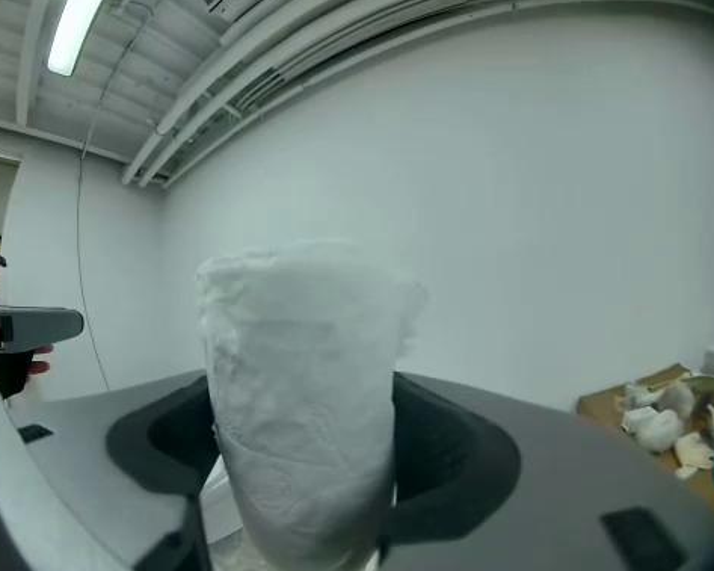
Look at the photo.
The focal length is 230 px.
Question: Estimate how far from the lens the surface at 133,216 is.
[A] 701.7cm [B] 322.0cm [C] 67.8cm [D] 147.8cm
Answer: D

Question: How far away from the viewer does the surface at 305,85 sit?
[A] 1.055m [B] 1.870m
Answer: A

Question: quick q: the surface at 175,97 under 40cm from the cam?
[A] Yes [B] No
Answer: B

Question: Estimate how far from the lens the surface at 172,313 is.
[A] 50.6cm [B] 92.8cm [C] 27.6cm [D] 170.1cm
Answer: D

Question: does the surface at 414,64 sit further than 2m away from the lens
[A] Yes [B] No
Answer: B

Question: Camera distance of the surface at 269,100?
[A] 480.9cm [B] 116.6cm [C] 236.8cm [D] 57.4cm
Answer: B

